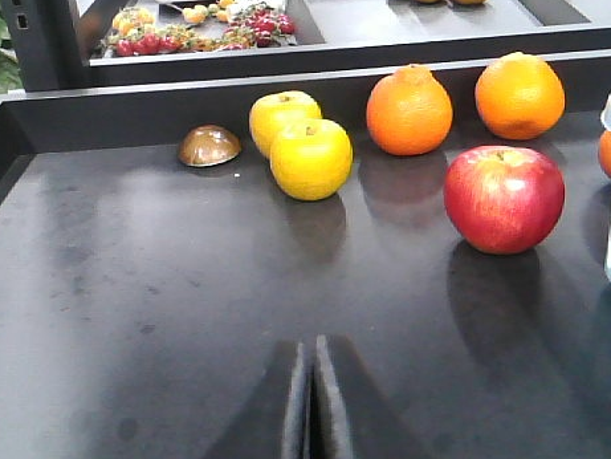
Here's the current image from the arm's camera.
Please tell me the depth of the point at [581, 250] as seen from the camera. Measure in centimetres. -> 56.2 cm
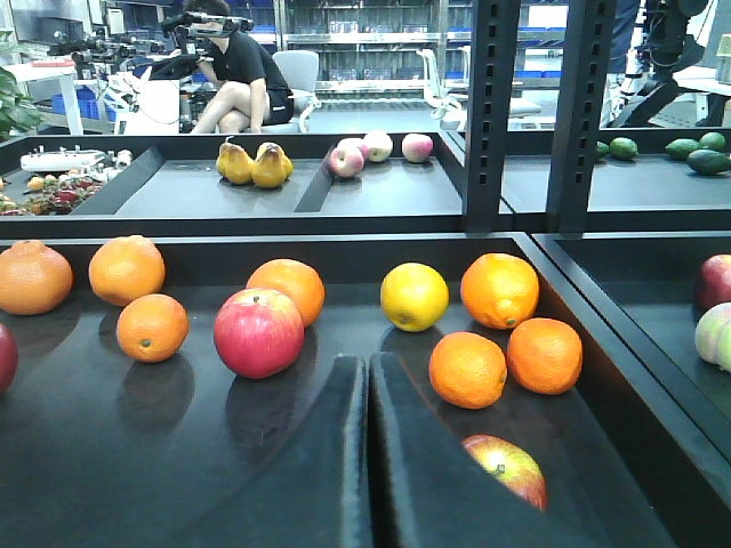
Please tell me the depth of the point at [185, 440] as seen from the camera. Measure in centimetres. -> 53.0 cm
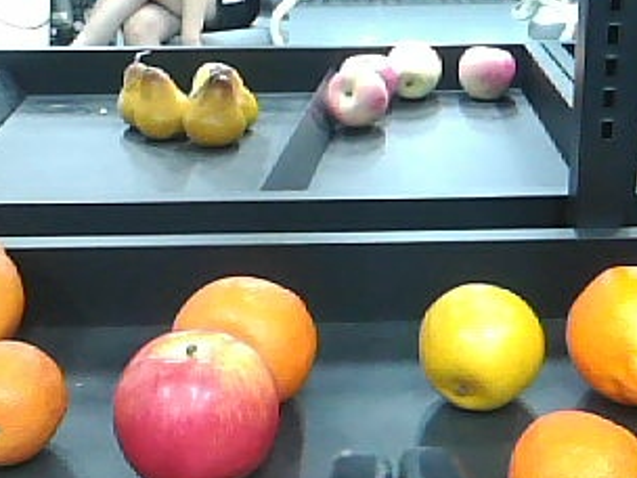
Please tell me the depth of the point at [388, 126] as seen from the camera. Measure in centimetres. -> 138.8 cm
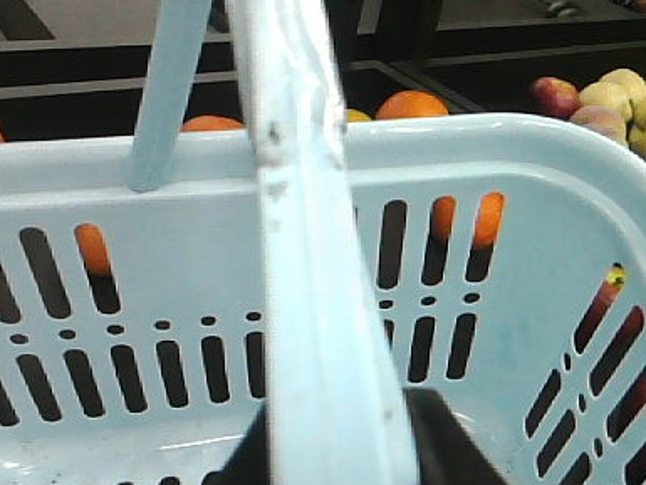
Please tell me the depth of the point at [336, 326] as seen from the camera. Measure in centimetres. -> 9.7 cm
